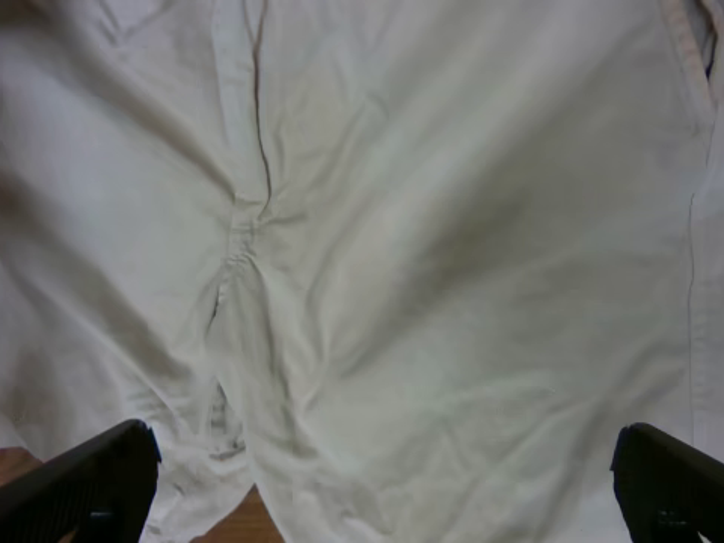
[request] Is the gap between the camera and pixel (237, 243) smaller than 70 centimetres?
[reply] Yes
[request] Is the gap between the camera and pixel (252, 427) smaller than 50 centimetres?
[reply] Yes
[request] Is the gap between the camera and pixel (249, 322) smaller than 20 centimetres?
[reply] No
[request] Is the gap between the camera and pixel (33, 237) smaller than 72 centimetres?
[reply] Yes
